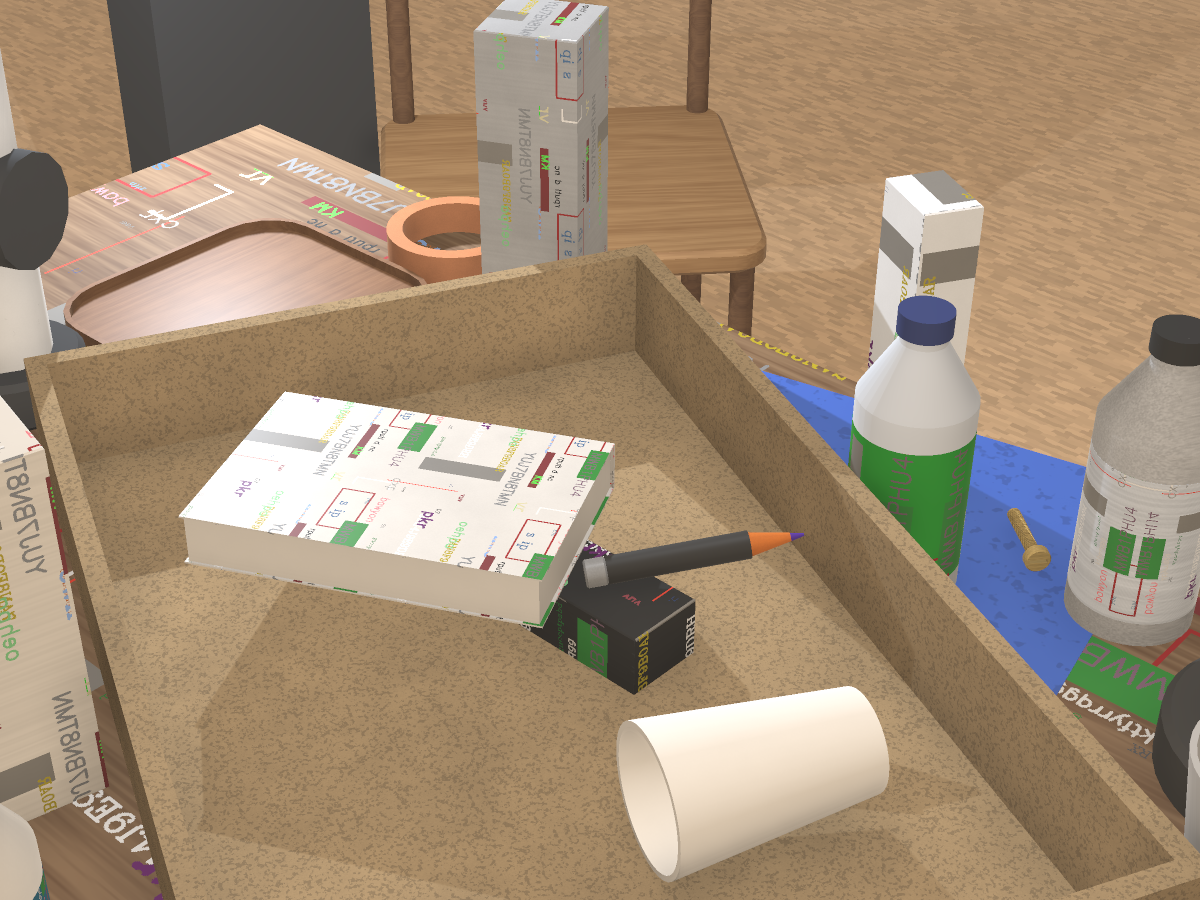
(1) How far away does the cup at <745, 773> sit from the point where this was shot in centimeters? Roughly is fine.
Solution: 83 centimetres
(2) How far away does the book at <404, 507> sit from the point where this was shot in centimeters? Roughly is fine.
Solution: 99 centimetres
(3) Is the bottle at <1143, 499> in excess of 200 centimetres from the lens? Return a boolean.
Solution: false
(4) How far does the camera sit from the bolt at <1033, 551> in centimeters? Roughly is fine.
Solution: 106 centimetres
